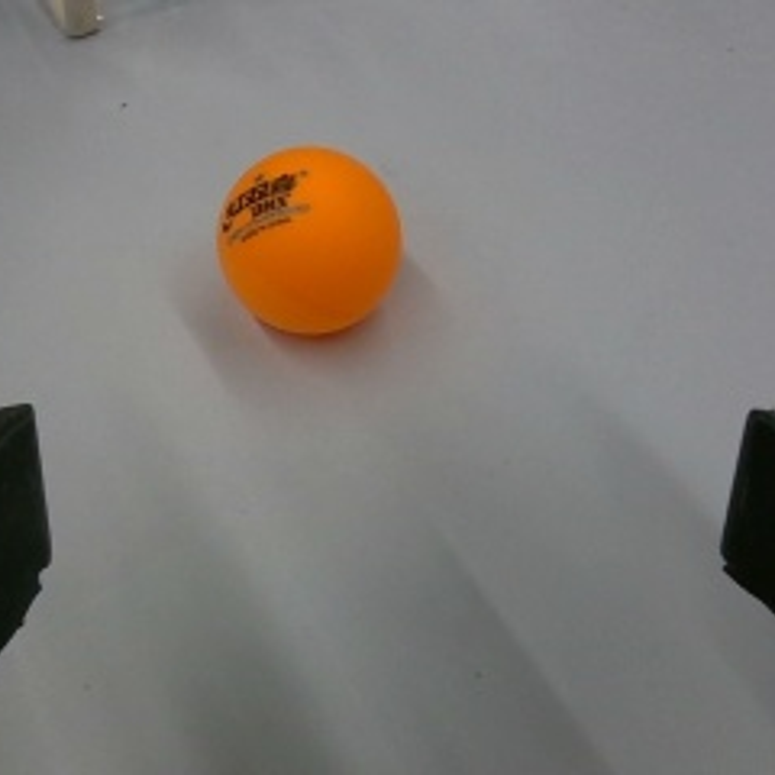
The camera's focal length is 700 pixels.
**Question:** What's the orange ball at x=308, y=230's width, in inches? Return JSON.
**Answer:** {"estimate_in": 1.4}

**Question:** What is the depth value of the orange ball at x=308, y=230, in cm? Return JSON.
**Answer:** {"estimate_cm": 13.4}

